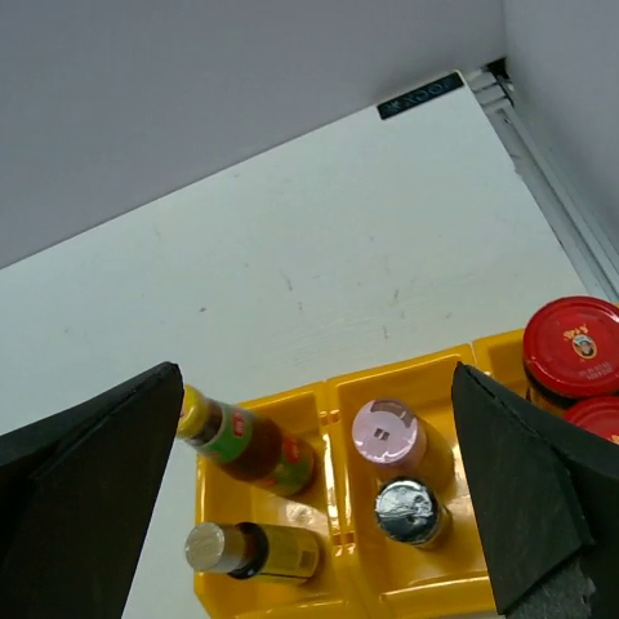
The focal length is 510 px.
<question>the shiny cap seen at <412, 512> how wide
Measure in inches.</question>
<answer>1.6 inches</answer>
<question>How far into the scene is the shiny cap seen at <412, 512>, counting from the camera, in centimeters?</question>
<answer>31.3 centimeters</answer>
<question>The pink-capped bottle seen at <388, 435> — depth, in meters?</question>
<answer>0.343 meters</answer>
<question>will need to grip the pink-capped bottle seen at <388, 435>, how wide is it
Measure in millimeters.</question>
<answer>47 millimeters</answer>
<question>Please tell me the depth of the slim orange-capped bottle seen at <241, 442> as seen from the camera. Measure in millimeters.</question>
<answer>352 millimeters</answer>
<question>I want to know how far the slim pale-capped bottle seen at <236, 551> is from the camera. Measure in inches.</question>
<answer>12.3 inches</answer>
